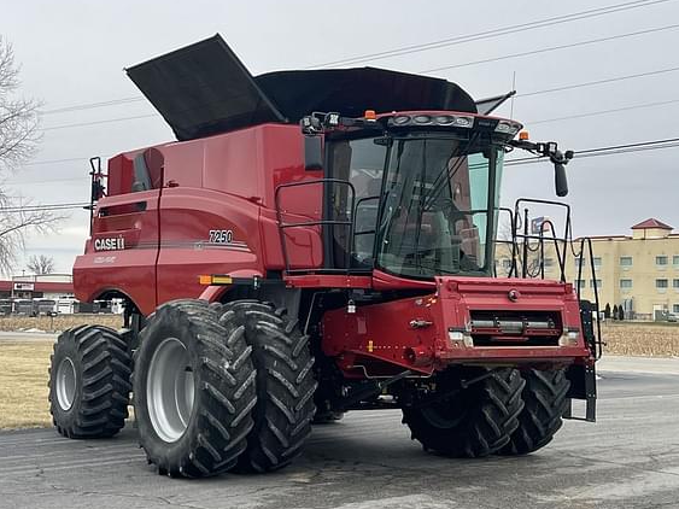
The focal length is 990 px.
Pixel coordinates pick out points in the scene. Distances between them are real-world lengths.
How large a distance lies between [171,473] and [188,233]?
2911 mm

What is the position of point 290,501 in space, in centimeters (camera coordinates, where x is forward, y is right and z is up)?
(743, -37, -186)

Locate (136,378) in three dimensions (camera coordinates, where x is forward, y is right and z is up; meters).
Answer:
(9.25, -1.90, -1.16)

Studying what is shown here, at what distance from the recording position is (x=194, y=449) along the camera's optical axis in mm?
8069

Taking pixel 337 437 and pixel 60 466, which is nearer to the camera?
pixel 60 466

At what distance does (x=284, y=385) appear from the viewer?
813 centimetres

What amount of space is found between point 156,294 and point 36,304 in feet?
232

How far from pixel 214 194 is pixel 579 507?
4.82m

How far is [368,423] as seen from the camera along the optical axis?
13.2 metres

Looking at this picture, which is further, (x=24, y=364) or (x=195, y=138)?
(x=24, y=364)

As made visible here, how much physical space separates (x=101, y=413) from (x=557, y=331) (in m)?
5.13

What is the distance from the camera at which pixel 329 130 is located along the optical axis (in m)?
8.83

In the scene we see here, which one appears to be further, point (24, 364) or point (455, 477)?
point (24, 364)

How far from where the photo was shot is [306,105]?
992 centimetres

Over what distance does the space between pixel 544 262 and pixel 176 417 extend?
12.5 ft

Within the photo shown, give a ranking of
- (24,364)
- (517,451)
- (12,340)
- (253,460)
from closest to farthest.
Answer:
(253,460) < (517,451) < (24,364) < (12,340)

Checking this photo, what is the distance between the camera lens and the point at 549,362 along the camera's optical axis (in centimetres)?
875

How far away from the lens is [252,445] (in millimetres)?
8341

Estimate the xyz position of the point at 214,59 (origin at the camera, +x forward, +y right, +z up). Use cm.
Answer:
(1004, -128, 198)

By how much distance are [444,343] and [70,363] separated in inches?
206

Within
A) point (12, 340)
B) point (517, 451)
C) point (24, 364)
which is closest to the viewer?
point (517, 451)

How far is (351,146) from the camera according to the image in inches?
364

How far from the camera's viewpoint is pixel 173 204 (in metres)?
10.7
